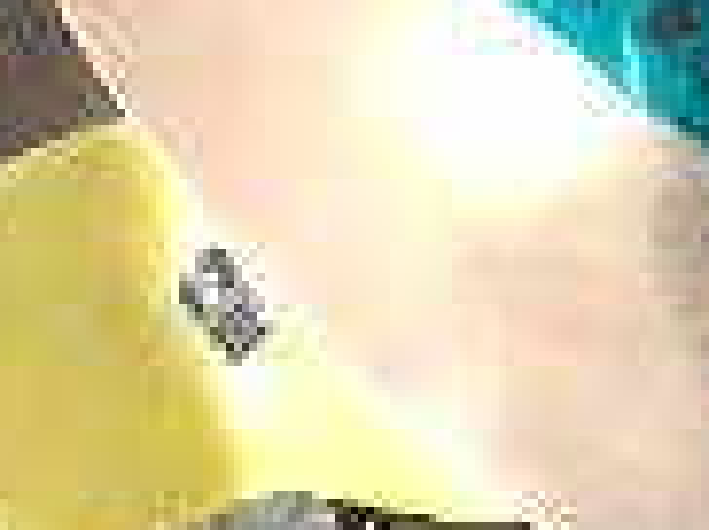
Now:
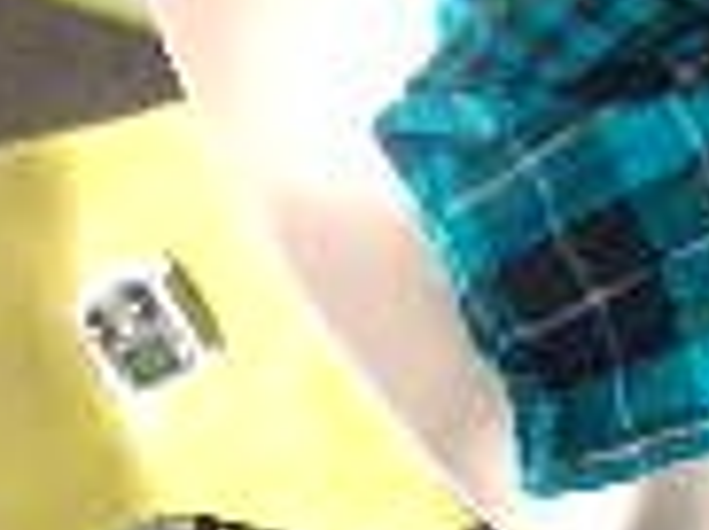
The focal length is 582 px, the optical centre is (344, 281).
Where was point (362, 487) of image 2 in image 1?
[454, 448]
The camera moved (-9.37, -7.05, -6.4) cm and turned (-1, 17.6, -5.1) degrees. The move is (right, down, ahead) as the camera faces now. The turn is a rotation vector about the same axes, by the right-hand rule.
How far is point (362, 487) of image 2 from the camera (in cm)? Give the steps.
Match in image 1: (454, 448)
Lens distortion: small
Corrected for the turn = (454, 448) rotated by (1, -17.6, 5.1) degrees = (259, 437)
Parallax in x = 259 - 362 = -103 px
Pixels from centre = 259 - 344 = -85 px
Depth = (focal length * move right - pixels from centre * move ahead) / parallax = (582 * (-9.37) - (-85) * (-6.4)) / (-103) = (-5453.34 - 544) / (-103) = -5997.34 / (-103) = 58.2 cm
